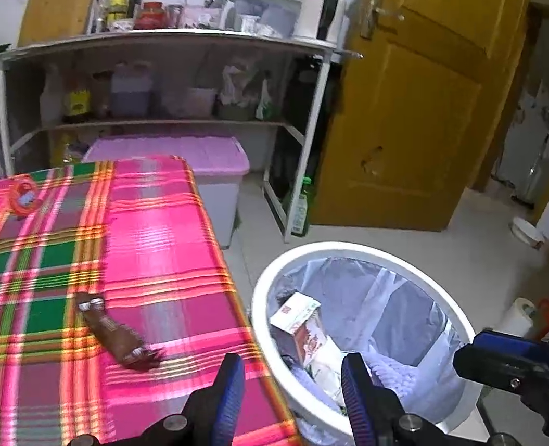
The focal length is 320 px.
[request] Is distance camera to the point at (462, 209) smaller than 3800 millimeters? Answer yes or no.
[reply] yes
[request] Quick one: depth of the point at (464, 425)?
[reply] 626 millimeters
[request] Estimate how far from the lens the point at (50, 419) is.
[reply] 126 millimeters
[request] Between the point at (413, 291) and the point at (462, 209), what's the distance?
[reply] 1961 millimeters
[request] quick check: the point at (124, 28) or the point at (496, 179) closer to cam?
[reply] the point at (124, 28)
[request] Find the distance between the point at (50, 419) and the point at (464, 425).
[reply] 928 millimeters
